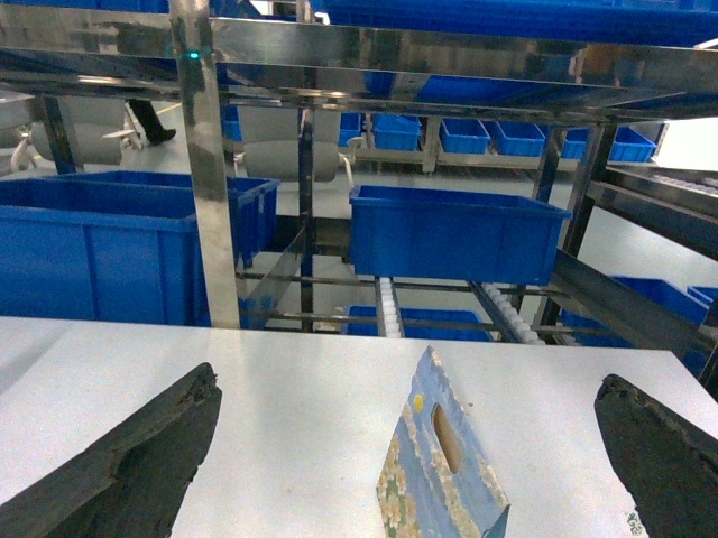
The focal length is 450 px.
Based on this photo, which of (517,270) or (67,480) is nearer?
(67,480)

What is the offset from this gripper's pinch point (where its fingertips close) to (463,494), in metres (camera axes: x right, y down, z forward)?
(0.042, 0.093, 0.140)

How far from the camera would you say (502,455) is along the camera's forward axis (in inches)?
16.32

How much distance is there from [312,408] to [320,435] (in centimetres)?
3.5

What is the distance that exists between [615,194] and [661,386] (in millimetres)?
614

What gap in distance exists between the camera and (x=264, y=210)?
42.37 inches

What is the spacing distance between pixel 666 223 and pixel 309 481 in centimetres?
82.1

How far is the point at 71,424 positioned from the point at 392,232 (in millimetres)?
656

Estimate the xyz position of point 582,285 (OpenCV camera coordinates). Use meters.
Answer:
(0.465, 0.014, 0.978)

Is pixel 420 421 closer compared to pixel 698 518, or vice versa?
pixel 698 518

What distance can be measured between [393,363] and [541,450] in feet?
0.583

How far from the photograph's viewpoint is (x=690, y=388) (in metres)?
0.525

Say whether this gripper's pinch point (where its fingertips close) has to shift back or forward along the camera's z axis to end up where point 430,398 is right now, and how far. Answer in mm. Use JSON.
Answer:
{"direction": "forward", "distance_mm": 189}

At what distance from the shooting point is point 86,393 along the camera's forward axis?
1.506 ft

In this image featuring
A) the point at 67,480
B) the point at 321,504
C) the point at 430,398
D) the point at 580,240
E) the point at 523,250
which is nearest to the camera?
the point at 67,480

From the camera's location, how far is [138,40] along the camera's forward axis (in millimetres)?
409

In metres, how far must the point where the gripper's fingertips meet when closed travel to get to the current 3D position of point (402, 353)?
0.444

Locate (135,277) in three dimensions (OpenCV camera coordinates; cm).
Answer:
(-31.4, -0.2, 60.6)

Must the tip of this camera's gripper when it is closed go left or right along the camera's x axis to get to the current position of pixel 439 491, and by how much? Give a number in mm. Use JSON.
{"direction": "right", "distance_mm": 33}

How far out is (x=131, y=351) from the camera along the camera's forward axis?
514mm

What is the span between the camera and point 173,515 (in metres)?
0.086

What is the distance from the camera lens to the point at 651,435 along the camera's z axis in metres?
0.084

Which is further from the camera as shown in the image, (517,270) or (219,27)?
(517,270)

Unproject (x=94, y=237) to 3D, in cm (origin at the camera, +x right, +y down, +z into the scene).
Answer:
(-35.9, -5.5, 58.9)

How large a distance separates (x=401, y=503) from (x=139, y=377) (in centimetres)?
31.7

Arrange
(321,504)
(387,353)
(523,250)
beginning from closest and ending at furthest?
(321,504) < (387,353) < (523,250)

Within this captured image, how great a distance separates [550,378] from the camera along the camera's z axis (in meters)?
0.518
